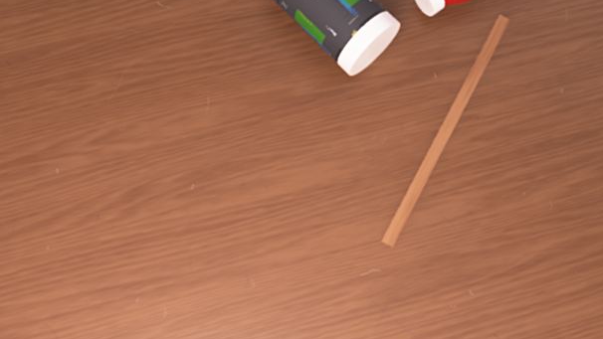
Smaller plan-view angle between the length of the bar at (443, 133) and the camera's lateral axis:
61 deg
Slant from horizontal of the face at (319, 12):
40 deg
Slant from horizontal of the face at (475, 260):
0 deg
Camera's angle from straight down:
15 deg
